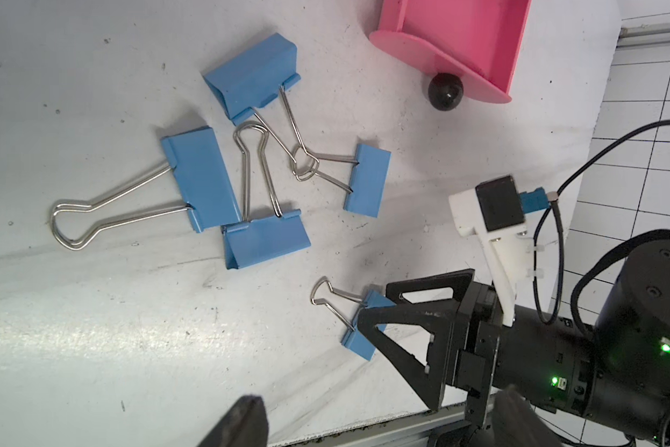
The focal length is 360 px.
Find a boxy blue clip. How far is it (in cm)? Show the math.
Pixel: (245, 83)
Edge pixels: (219, 100), (296, 52)
Size in pixels = √((296 - 219)² + (100 - 52)²) = 91 px
Physical size ≈ 5.2 cm
Distance = focal length × physical size / size in pixels = 360 × 5.2 / 91 = 20.6 cm
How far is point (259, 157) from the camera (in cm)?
23.0
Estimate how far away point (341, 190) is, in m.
0.284
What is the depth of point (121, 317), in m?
0.191
